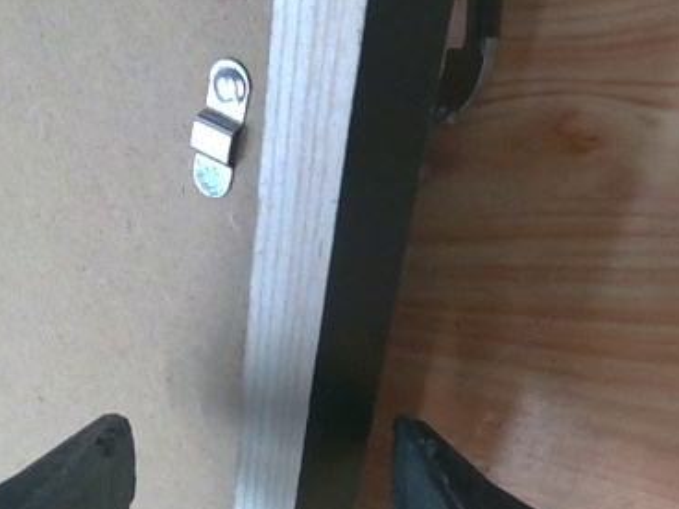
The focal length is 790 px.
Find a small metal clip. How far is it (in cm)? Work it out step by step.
Pixel: (218, 122)
Endpoints: (204, 193), (231, 59)
Apparent span = sqrt((231 - 204)^2 + (193 - 59)^2) = 137 px
Physical span ≈ 2.4 cm
Distance from the camera = focal length * physical span / apparent span = 790 * 2.4 / 137 = 13.8 cm
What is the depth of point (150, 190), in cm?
15.5
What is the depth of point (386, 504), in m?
0.191
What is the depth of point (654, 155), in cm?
13.5
